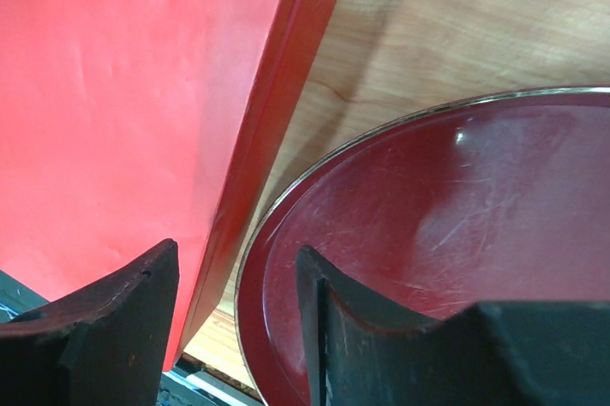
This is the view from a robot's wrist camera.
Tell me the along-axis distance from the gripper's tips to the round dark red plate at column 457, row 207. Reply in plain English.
That'd be 1.4 inches.

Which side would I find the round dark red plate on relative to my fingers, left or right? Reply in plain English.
I'm going with right.

